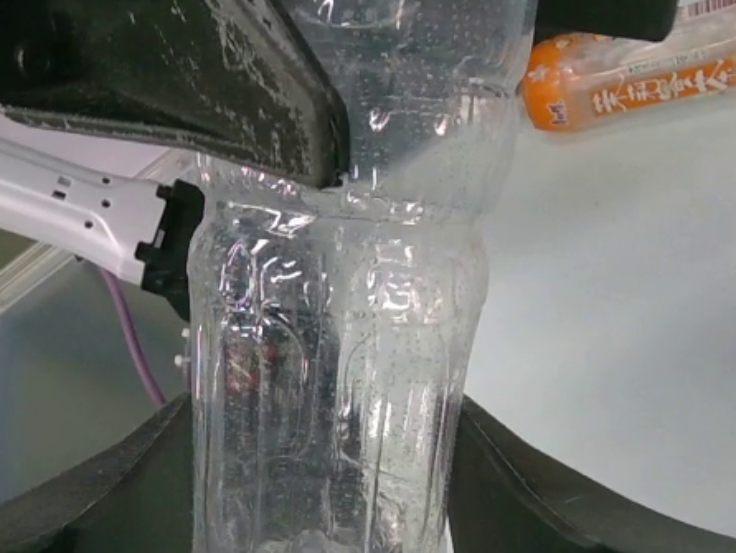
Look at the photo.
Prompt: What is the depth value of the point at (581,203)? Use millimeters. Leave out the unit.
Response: 459

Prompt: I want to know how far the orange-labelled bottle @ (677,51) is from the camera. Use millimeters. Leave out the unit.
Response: 411

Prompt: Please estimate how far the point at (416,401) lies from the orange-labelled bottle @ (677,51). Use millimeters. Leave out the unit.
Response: 368

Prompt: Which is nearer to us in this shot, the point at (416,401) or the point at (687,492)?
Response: point at (416,401)

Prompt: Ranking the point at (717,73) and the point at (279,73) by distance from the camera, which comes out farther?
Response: point at (717,73)

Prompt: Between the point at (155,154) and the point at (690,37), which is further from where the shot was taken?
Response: point at (155,154)

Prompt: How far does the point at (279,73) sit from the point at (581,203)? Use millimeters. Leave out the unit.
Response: 411

